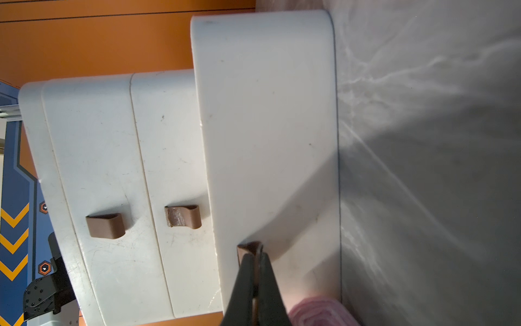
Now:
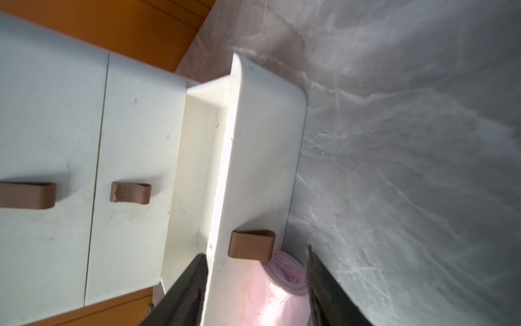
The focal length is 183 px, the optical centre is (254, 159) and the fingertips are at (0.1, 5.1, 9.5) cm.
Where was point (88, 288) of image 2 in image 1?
[173, 304]
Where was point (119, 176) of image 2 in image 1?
[169, 200]
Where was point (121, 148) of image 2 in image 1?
[163, 171]
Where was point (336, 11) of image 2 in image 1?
out of view
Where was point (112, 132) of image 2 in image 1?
[151, 157]
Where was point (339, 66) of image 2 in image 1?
out of view
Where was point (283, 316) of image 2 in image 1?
out of view
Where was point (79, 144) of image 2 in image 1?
[128, 174]
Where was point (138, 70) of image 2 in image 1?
[158, 82]
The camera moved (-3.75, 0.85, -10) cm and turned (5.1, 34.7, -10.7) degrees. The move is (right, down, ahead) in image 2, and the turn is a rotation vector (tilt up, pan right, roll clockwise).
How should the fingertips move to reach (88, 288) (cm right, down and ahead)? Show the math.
In image 1: (173, 304)
Lens distortion: small
Corrected for the turn = (173, 304) rotated by (-5.1, -34.7, 10.7) degrees = (-160, 442)
Disparity in x = -160 - 88 = -248 px
Pixels from centre = -160 - 254 = -414 px
Depth = (focal length * move right - pixels from centre * move ahead) / disparity = (183 * (-3.75) - (-414) * (-10)) / (-248) = (-686.25 - 4140) / (-248) = -4826.25 / (-248) = 19.5 cm
Right of the camera ≈ -17.8 cm
Down from the camera ≈ 12.9 cm
From the fingertips = (right, down, depth) - fingertips = (-17.8, 12.9, 19.5) - (0.1, 5.1, 9.5) = (-17.9, 7.8, 10.0) cm
Would the fingertips close on that exact spot? no
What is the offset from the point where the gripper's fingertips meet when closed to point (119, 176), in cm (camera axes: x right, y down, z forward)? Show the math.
In image 1: (169, 200)
Lens distortion: small
Corrected for the turn = (169, 200) rotated by (-5.1, -34.7, 10.7) degrees = (-85, 213)
Disparity in x = -85 - 119 = -204 px
Pixels from centre = -85 - 254 = -339 px
Depth = (focal length * move right - pixels from centre * move ahead) / disparity = (183 * (-3.75) - (-339) * (-10)) / (-204) = (-686.25 - 3390) / (-204) = -4076.25 / (-204) = 20.0 cm
Right of the camera ≈ -14.9 cm
Down from the camera ≈ 1.7 cm
From the fingertips = (right, down, depth) - fingertips = (-14.9, 1.7, 20.0) - (0.1, 5.1, 9.5) = (-15.0, -3.4, 10.5) cm
Would the fingertips close on that exact spot? no
